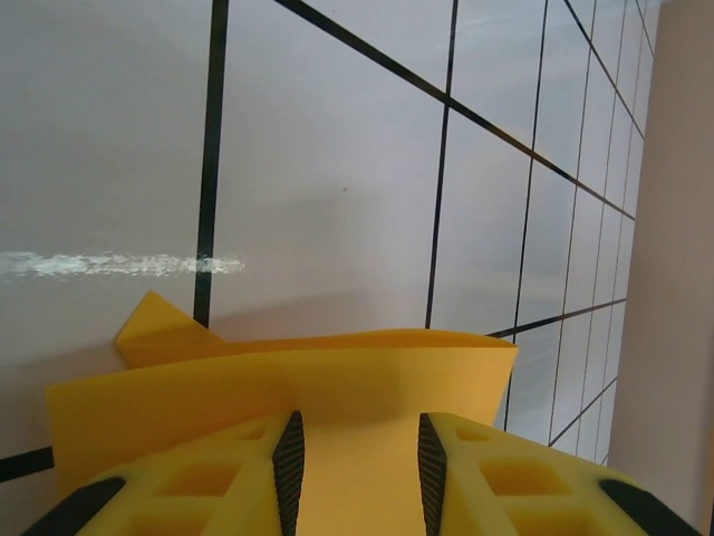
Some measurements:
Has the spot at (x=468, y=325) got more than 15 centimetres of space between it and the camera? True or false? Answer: true
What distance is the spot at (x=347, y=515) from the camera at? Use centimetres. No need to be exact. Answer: Around 12 centimetres.
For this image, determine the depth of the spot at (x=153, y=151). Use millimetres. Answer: Maybe 86 millimetres.
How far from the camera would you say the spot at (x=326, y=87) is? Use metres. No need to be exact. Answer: Its depth is about 0.12 metres.
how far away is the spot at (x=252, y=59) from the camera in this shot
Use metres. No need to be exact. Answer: 0.10 metres, roughly.
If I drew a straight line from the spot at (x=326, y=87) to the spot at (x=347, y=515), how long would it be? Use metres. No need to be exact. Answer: Looks like 0.12 metres.
